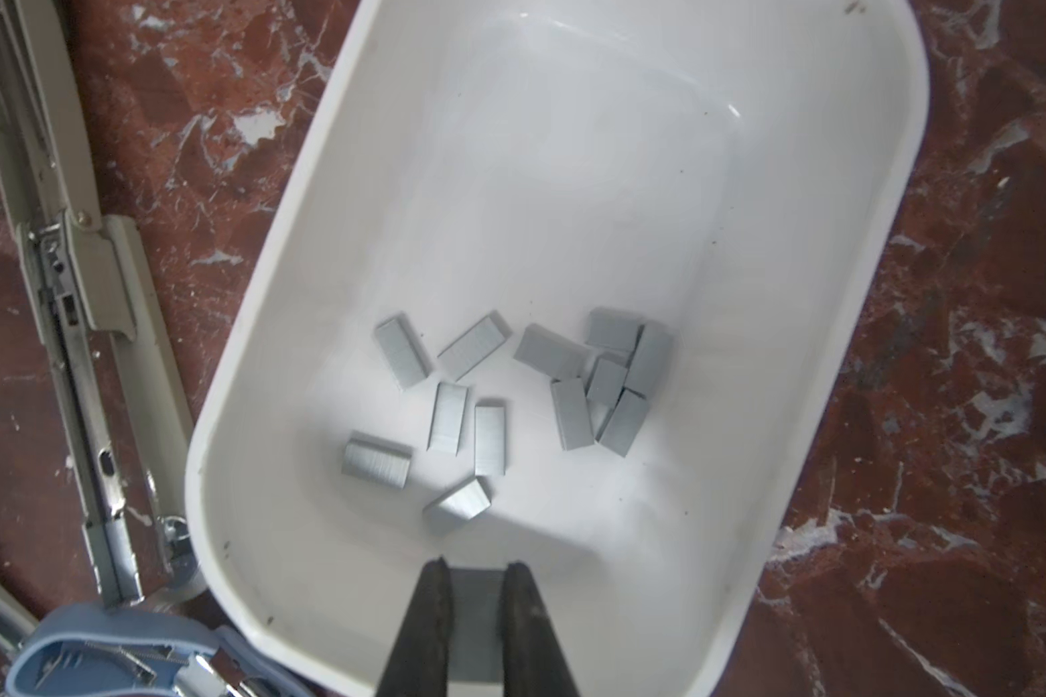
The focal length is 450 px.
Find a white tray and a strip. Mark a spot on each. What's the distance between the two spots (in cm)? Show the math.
White tray: pixel (622, 112), depth: about 19.2 cm
Strip: pixel (480, 342), depth: about 18.8 cm
Difference across the image: about 10.9 cm
Depth difference = 19.2 - 18.8 = 0.4 cm
Total distance = sqrt(difference across the image^2 + depth difference^2) = sqrt(10.9^2 + 0.4^2) = 10.9 cm
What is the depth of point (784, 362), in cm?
14.7
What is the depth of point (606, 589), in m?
0.182
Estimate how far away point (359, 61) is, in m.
0.131
